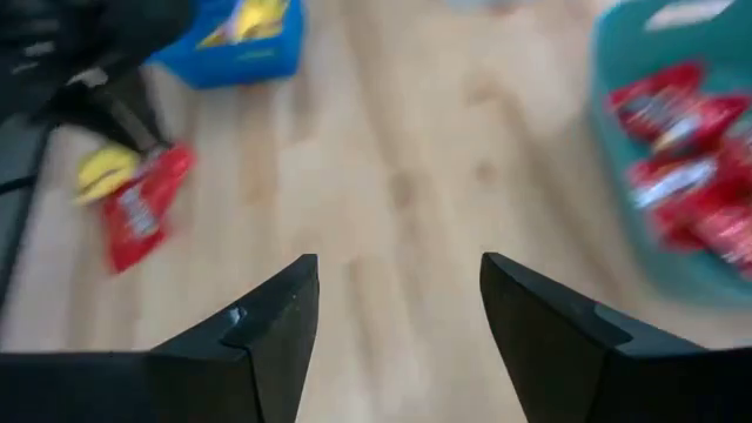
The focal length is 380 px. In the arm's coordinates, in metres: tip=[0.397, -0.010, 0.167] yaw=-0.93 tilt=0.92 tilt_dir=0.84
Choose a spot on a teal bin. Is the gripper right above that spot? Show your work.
Teal bin: pixel (636, 51)
Spot straight below the gripper: (453, 363)
Gap right in the picture ≈ 0.155 m
Gap up in the picture ≈ 0.199 m
Picture right, in the arm's axes = (cos(yaw), sin(yaw)) = (cos(-0.93), sin(-0.93)) = (0.598, -0.802)
Picture up, in the arm's axes = (-sin(yaw), cos(yaw)) = (0.802, 0.598)
Move = gap right * picture right + gap up * picture up = 0.155 * (0.598, -0.802) + 0.199 * (0.802, 0.598) = (0.252, -0.005) m
Goal = tip + move = (0.397, -0.010) + (0.252, -0.005) = (0.649, -0.015) m
Length of the move = sqrt(0.252^2 + (-0.005)^2) = 0.252 m
Lined up (within 0.02 m)? 0.252 >= 0.02, so no
